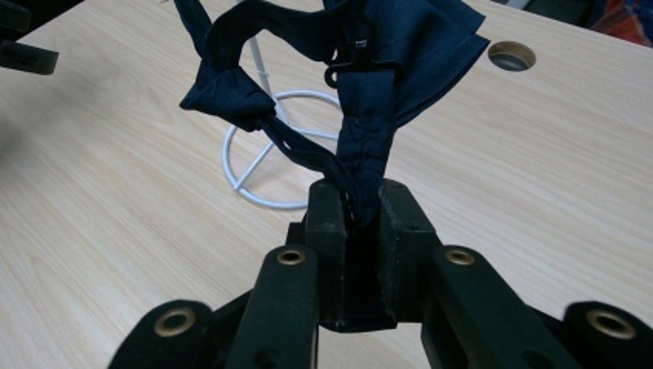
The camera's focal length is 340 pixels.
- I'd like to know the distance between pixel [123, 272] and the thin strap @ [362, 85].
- 10.8 in
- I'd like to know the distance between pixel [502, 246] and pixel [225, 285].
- 8.6 in
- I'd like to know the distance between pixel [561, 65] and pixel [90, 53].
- 22.0 in
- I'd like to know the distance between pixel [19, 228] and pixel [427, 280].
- 14.9 in
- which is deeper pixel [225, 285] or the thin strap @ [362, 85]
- pixel [225, 285]
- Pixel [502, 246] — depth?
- 10.3 in
